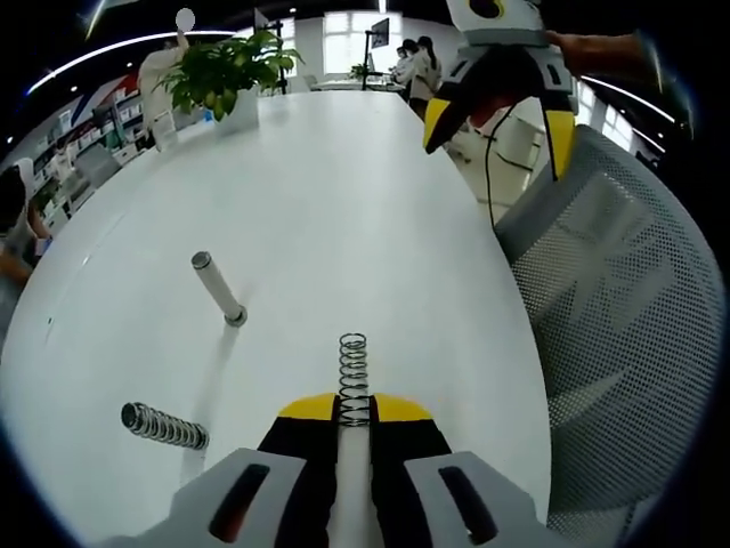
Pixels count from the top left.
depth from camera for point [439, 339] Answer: Approximately 145 mm.
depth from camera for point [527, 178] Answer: Approximately 2335 mm.
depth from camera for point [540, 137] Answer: Approximately 2752 mm.
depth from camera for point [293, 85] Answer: Approximately 2241 mm.
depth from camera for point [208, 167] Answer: Approximately 344 mm.
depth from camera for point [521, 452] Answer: Approximately 93 mm.
